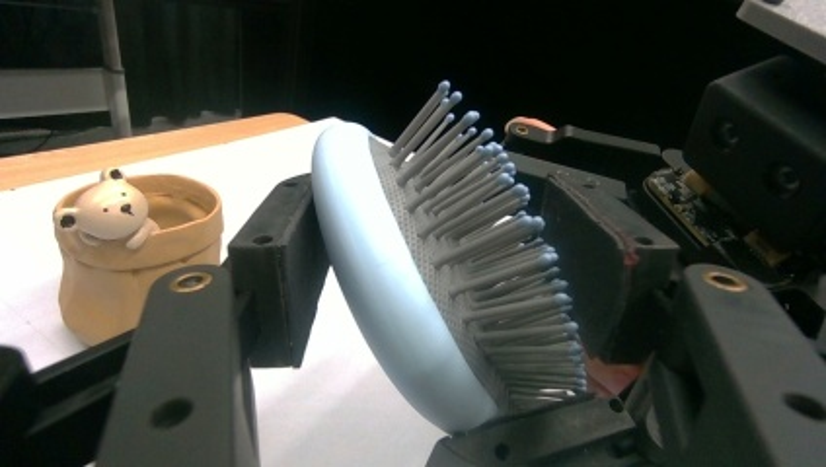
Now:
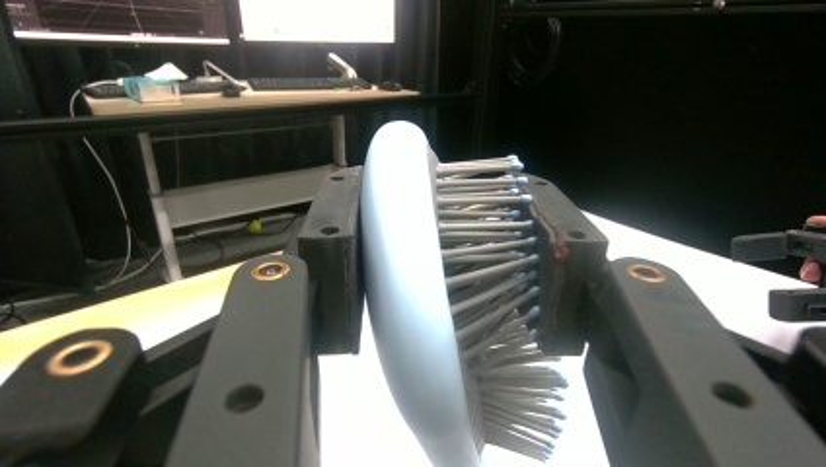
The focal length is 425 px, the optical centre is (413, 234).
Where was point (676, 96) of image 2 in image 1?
[487, 36]
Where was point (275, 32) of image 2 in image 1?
out of view
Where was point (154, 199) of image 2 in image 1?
out of view
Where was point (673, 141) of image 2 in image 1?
[482, 81]
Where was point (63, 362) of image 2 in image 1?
out of view
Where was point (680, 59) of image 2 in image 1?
out of view
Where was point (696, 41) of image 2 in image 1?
out of view
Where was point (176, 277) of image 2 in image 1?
out of view
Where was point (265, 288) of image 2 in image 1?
on the gripper
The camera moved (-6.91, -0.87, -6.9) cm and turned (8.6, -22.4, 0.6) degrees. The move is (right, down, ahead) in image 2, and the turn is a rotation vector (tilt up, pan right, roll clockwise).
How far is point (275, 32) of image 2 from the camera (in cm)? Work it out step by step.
In image 1: out of view, so can't triangulate
Depth by eye ≈ 153.6 cm
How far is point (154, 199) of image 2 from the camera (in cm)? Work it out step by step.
In image 1: out of view, so can't triangulate
Depth by eye ≈ 146.5 cm
